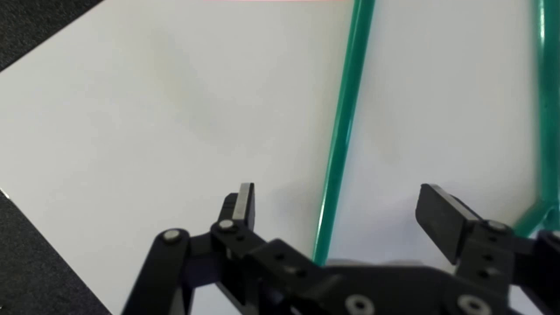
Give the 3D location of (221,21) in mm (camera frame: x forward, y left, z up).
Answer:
(145, 26, 66)

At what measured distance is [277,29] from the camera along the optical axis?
0.474 ft

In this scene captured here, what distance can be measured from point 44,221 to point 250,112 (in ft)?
0.508

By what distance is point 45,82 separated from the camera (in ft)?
0.529

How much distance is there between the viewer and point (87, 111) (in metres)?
0.166

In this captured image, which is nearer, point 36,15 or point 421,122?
point 421,122

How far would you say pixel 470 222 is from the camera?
11.6cm

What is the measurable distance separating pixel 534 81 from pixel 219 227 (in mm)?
162

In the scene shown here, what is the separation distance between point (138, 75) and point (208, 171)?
0.063 meters

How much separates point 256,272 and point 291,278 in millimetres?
14

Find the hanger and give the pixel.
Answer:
(343, 127)

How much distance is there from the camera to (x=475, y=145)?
0.157 m

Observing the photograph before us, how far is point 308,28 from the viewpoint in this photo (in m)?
0.143

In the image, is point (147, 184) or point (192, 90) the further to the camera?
point (147, 184)

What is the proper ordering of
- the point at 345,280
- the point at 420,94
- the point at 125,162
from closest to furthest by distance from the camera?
the point at 345,280, the point at 420,94, the point at 125,162

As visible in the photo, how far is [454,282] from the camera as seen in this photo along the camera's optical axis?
0.252 feet

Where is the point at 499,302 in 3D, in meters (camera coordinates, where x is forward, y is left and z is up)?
(0.070, -0.052, -0.034)

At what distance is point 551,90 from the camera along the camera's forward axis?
0.463 feet
